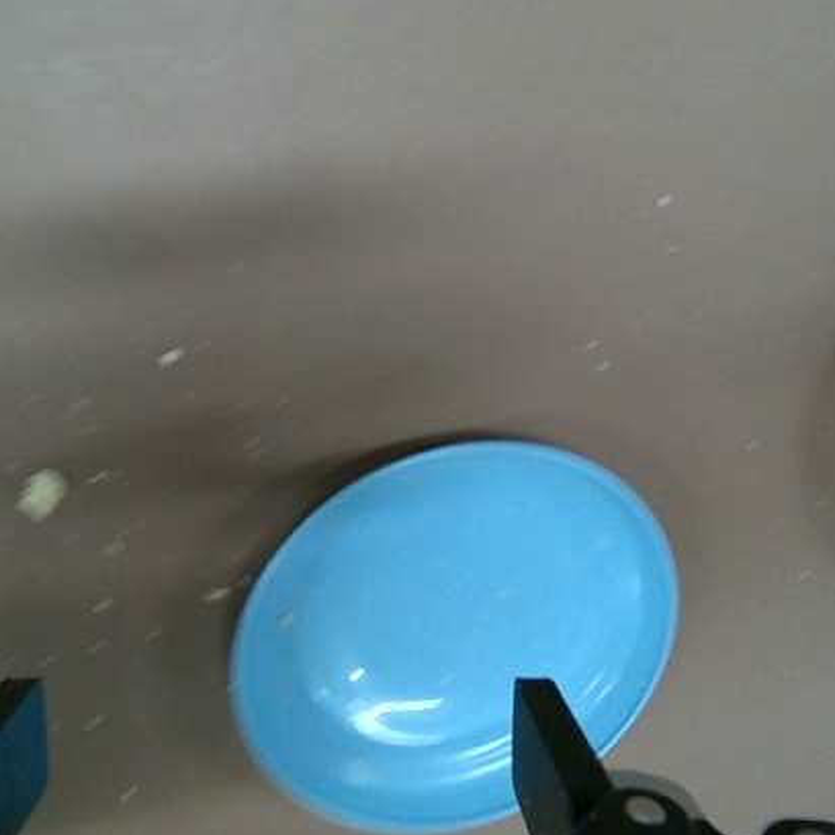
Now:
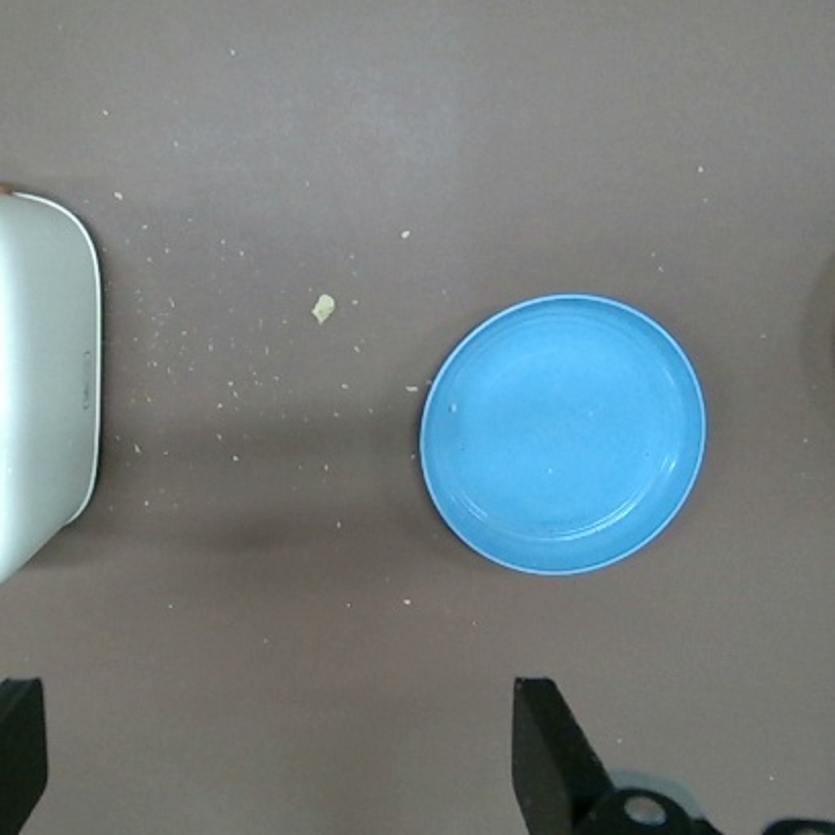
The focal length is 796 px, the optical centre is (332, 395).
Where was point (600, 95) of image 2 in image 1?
[496, 82]
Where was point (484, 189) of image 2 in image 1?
[302, 264]
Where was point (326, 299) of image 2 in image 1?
[49, 477]
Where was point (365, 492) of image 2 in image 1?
[163, 746]
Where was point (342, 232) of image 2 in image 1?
[56, 363]
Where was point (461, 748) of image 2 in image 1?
out of view
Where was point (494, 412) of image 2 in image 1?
[353, 613]
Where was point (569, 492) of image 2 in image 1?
[476, 701]
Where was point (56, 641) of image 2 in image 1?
out of view
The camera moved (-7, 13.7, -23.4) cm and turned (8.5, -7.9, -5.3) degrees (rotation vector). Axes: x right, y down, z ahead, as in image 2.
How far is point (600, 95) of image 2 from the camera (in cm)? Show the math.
Match in image 1: (496, 82)
Lens distortion: small
Corrected for the turn = (496, 82) rotated by (-8.5, 7.9, 5.3) degrees = (627, 223)
Parallax in y = 223 - 95 = 128 px
Pixels from centre = 223 - 395 = -172 px
Depth = (focal length * move down - pixels from centre * move ahead) / parallax = (796 * 13.7 - (-172) * (-23.4)) / 128 = (10905.2 - 4024.8) / 128 = 6880.4 / 128 = 53.8 cm
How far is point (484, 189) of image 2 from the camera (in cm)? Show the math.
Match in image 1: (302, 264)
Lens distortion: small
Corrected for the turn = (302, 264) rotated by (-8.5, 7.9, 5.3) degrees = (418, 386)
Parallax in y = 386 - 189 = 197 px
Pixels from centre = 386 - 395 = -9 px
Depth = (focal length * move down - pixels from centre * move ahead) / parallax = (796 * 13.7 - (-9) * (-23.4)) / 197 = (10905.2 - 210.6) / 197 = 10694.6 / 197 = 54.3 cm
